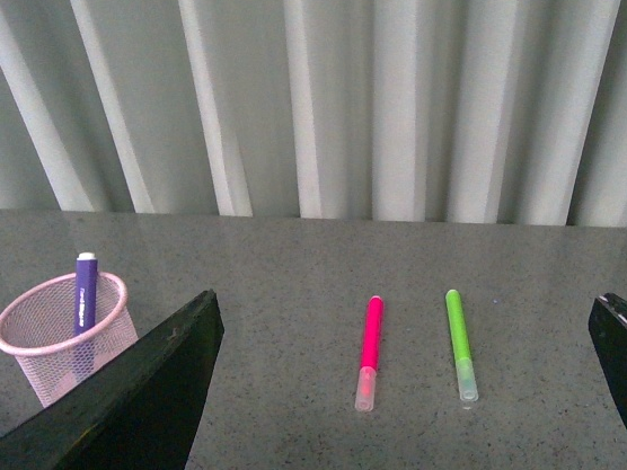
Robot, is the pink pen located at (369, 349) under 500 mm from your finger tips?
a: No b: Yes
b: Yes

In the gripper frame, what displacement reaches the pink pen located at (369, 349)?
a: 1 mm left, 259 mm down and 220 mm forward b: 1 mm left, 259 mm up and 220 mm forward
a: 1 mm left, 259 mm down and 220 mm forward

